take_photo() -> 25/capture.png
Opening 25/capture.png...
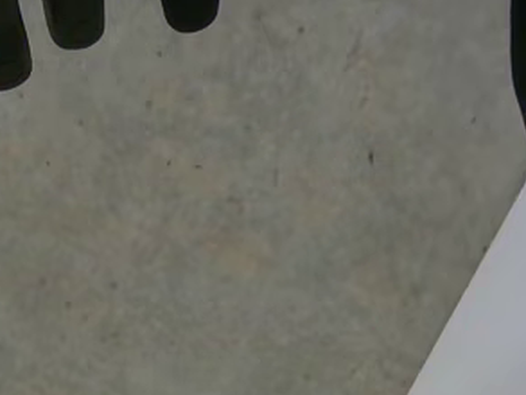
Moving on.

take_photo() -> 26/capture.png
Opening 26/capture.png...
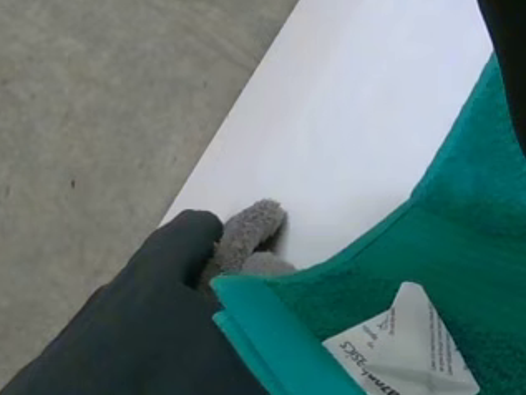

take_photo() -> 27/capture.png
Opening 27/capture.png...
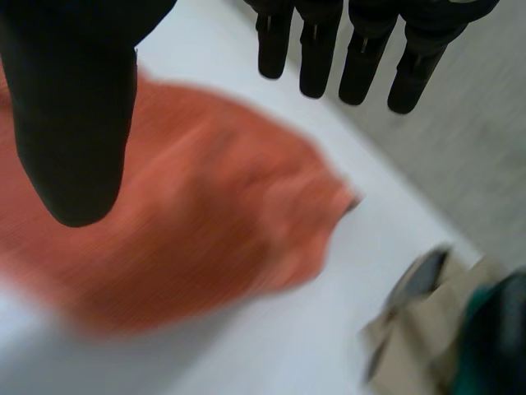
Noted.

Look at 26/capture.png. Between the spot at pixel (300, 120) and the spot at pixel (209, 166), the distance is 168 mm.
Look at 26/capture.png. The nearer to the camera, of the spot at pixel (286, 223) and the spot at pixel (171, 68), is the spot at pixel (286, 223).
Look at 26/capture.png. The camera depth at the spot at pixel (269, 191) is 481 mm.
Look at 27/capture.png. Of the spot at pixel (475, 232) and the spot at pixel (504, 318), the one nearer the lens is the spot at pixel (504, 318).
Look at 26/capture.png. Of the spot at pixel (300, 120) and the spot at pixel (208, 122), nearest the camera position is the spot at pixel (300, 120).
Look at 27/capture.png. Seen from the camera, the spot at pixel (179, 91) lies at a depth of 388 mm.
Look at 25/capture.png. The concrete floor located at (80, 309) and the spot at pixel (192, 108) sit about 162 mm from each other.
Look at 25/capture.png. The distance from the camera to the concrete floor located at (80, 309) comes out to 488 mm.
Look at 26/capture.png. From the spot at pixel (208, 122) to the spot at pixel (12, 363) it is 322 mm.
